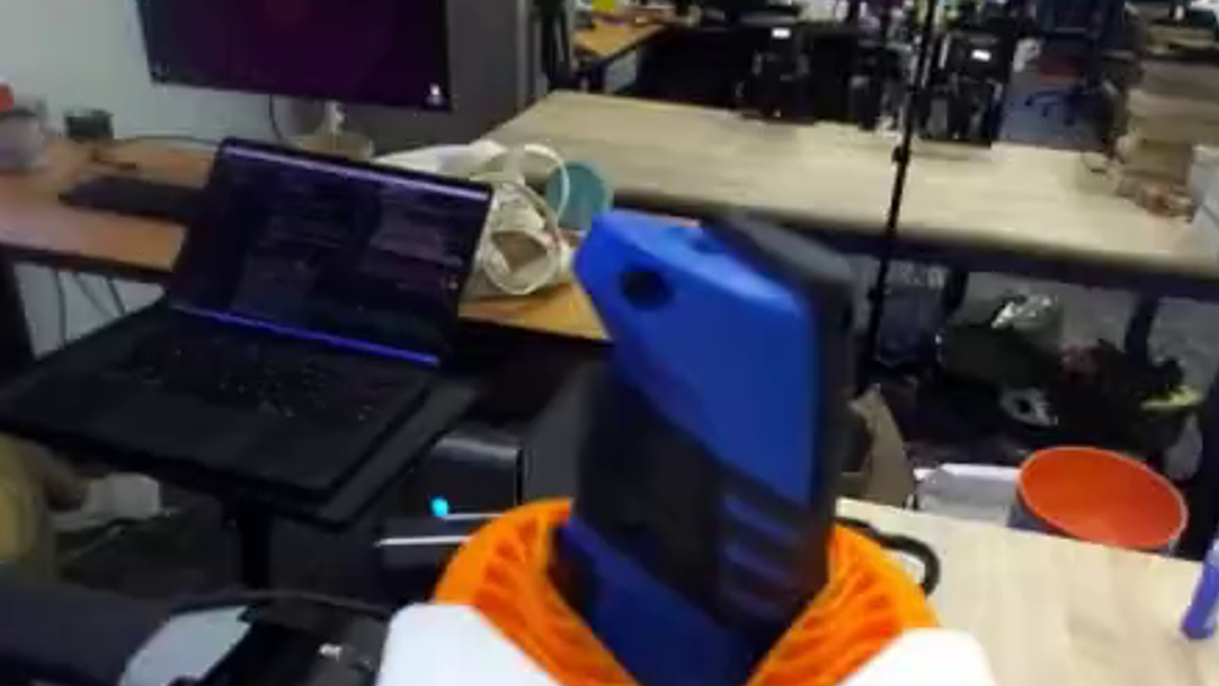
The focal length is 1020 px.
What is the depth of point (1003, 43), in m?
2.79
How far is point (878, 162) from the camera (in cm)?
239.0
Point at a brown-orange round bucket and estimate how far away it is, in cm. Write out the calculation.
Position in the image: (1092, 498)
Edge pixels: (1021, 480), (1186, 515)
Apparent size = √((1186 − 1021)² + (515 − 480)²) = 169 px
Real size ≈ 14.9 cm
Distance from the camera = focal length × real size ÷ apparent size = 1020 × 14.9 ÷ 169 = 89.9 cm
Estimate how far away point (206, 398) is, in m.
0.88
